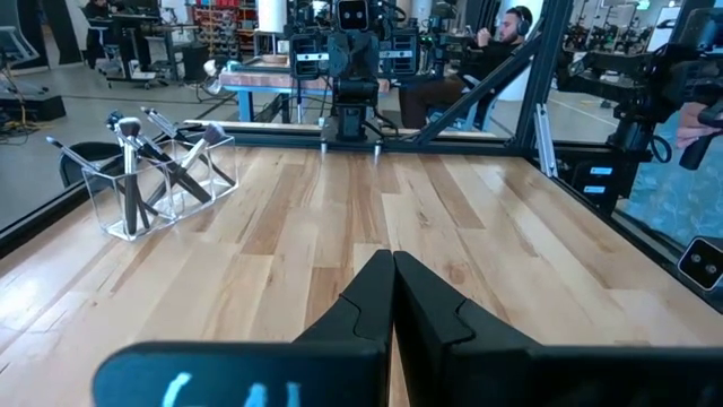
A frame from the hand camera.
foreground pick, the surface at column 659, row 279 vs the surface at column 284, row 297:
the surface at column 284, row 297
the surface at column 415, row 254 camera range:
0.41 m
measured depth of the surface at column 43, row 76:
4.36 m
sensor-to-surface at column 182, row 74 distance:
4.54 m
distance the surface at column 659, row 279 to the surface at column 284, row 297:
0.40 m
